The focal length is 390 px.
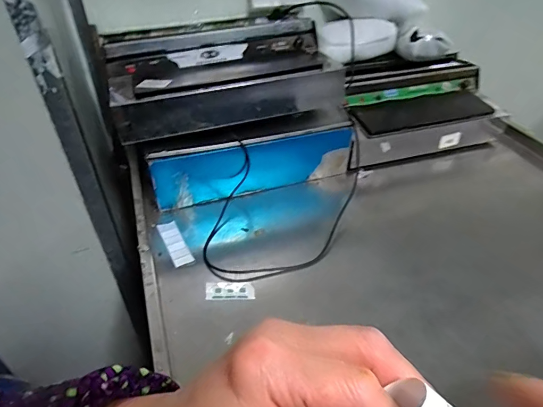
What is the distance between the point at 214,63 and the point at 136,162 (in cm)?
29.8

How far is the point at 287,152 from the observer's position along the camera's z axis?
0.93m

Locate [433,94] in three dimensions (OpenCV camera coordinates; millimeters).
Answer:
(481, -323, 1158)

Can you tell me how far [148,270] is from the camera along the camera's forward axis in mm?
719

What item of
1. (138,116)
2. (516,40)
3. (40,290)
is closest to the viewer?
(138,116)

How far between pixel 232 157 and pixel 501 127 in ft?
2.53

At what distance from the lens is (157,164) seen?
83.6 cm

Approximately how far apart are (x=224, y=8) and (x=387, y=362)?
120.1 centimetres

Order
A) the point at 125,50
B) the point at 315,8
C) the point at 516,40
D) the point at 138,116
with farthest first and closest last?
1. the point at 516,40
2. the point at 315,8
3. the point at 125,50
4. the point at 138,116

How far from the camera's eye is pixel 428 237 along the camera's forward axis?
2.591 ft

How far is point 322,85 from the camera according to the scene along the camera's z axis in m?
0.86

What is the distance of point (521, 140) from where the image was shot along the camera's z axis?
1.10m

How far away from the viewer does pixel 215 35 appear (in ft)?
2.98

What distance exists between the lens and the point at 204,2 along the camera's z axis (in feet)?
3.69

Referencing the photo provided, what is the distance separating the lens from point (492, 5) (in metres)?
1.42

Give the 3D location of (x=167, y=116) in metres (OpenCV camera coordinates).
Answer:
(-0.202, -0.169, 0.760)

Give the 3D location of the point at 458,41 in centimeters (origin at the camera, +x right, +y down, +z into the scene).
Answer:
(70.6, -61.5, 147.6)

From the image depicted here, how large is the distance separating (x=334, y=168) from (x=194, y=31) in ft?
1.55

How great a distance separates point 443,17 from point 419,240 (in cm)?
100.4

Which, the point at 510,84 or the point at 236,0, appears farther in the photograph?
the point at 510,84

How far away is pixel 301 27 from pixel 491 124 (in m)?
0.60

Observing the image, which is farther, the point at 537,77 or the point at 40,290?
the point at 537,77
